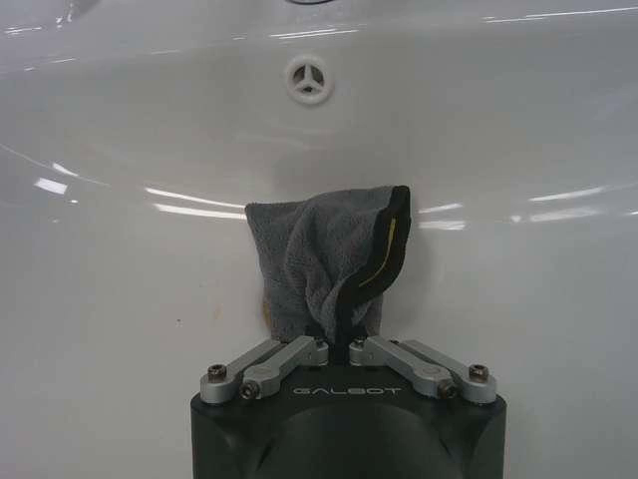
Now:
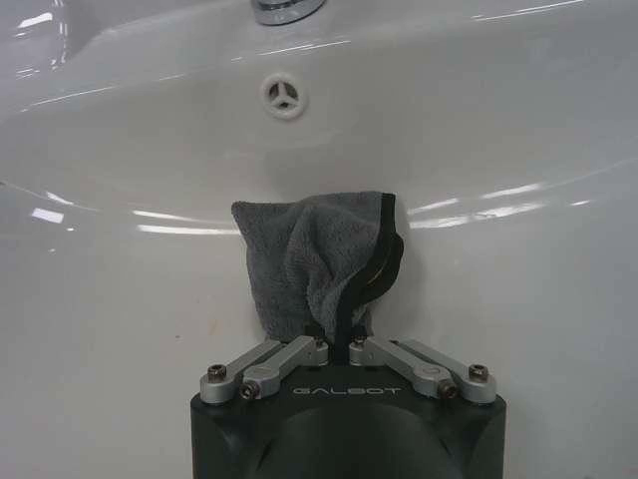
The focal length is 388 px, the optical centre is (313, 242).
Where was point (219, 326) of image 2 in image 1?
[224, 312]
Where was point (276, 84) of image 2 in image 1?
[302, 67]
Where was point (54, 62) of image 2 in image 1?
[59, 20]
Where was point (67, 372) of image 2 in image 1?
[64, 348]
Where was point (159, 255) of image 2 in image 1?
[163, 235]
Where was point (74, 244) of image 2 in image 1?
[74, 217]
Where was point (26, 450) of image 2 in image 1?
[21, 424]
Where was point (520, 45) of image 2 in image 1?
[563, 48]
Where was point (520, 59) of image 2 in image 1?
[561, 63]
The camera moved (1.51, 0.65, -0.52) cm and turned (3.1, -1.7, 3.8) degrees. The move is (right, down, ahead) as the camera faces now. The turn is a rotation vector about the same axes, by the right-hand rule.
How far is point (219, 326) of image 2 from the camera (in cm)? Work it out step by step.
In image 1: (224, 312)
Lens distortion: small
Without the rotation = (224, 312) rotated by (-3.1, 1.7, -3.8) degrees = (241, 339)
Parallax in x = 241 - 219 = 22 px
Pixels from centre = 241 - 313 = -72 px
Depth = (focal length * move right - pixels from centre * move ahead) / parallax = (388 * 1.51 - (-72) * (-0.52)) / 22 = (585.88 - 37.44) / 22 = 548.44 / 22 = 24.9 cm
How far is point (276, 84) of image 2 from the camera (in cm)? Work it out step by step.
In image 1: (302, 67)
Lens distortion: small
Without the rotation = (302, 67) rotated by (-3.1, 1.7, -3.8) degrees = (303, 93)
Parallax in x = 303 - 276 = 27 px
Pixels from centre = 303 - 313 = -10 px
Depth = (focal length * move right - pixels from centre * move ahead) / parallax = (388 * 1.51 - (-10) * (-0.52)) / 27 = (585.88 - 5.2) / 27 = 580.68 / 27 = 21.5 cm
